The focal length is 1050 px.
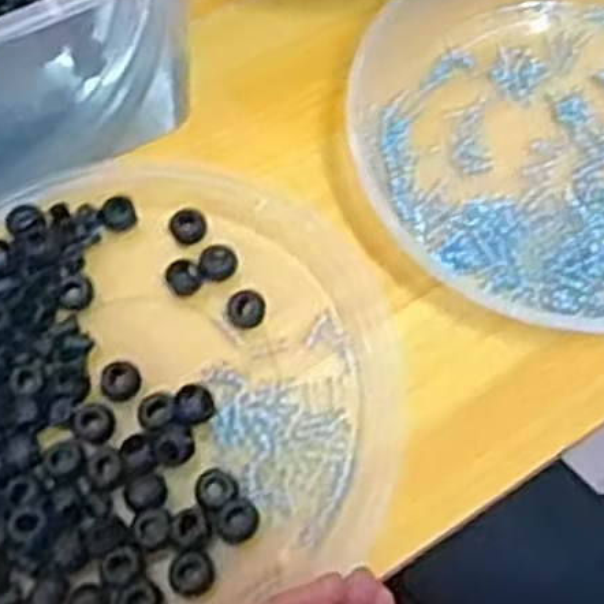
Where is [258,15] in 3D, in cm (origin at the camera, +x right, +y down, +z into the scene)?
(-2.5, -15.9, 57.9)

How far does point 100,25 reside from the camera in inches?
20.62

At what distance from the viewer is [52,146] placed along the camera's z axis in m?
0.546

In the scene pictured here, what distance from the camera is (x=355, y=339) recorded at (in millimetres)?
491

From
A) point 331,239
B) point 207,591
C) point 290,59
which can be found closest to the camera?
point 207,591

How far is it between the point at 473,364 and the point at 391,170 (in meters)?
0.106

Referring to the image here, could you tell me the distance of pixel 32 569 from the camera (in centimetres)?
45.6

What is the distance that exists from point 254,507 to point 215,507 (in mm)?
16

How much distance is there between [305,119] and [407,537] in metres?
0.220

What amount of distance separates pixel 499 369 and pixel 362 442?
0.074 meters

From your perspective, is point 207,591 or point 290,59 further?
point 290,59

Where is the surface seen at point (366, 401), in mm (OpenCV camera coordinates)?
(30, 43, 480)

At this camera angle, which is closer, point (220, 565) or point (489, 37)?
point (220, 565)

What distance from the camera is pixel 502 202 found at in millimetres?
512

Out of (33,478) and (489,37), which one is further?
(489,37)

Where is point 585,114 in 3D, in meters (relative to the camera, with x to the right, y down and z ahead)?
(0.147, -0.097, 0.530)

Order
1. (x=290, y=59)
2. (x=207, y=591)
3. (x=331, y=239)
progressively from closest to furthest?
(x=207, y=591) → (x=331, y=239) → (x=290, y=59)

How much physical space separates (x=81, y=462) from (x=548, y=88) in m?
0.292

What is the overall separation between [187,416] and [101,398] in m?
0.042

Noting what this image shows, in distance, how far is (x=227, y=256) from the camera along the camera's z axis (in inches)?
19.75

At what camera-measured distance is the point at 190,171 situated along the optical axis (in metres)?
0.532

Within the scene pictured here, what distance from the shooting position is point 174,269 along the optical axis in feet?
1.656

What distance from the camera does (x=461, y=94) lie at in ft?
1.772
